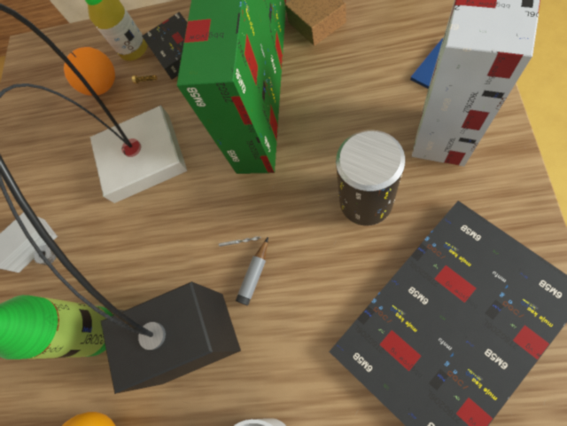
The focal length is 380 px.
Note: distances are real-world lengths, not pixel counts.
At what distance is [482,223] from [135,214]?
446mm

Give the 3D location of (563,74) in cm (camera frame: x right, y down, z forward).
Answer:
(108.7, -53.7, 147.9)

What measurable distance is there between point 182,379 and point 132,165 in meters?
0.286

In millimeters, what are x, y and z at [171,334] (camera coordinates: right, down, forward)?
(-108, 116, 368)

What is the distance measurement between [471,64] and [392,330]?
27.2 centimetres

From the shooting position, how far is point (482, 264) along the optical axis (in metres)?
0.421

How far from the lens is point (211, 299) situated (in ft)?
1.379

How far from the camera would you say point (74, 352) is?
430 millimetres

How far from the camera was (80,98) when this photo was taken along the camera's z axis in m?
0.624

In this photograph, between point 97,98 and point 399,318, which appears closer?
point 399,318

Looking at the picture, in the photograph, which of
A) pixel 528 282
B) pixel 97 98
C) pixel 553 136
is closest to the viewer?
pixel 528 282

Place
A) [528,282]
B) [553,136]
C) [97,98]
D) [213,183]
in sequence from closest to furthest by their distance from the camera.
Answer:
[528,282], [97,98], [213,183], [553,136]

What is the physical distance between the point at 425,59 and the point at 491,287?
1.035 feet

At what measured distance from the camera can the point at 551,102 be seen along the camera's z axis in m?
1.451

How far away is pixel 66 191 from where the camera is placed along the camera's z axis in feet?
1.864

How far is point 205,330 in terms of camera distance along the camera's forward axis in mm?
364

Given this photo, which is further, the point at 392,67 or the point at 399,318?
the point at 392,67

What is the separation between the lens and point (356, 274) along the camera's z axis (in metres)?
0.457

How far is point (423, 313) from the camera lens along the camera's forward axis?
0.415m

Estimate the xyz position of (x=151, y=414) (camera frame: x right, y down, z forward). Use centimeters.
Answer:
(-15.3, 23.4, 44.5)

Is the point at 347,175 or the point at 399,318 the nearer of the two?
the point at 347,175

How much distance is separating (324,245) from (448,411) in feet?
0.708

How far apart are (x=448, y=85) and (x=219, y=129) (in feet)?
0.765
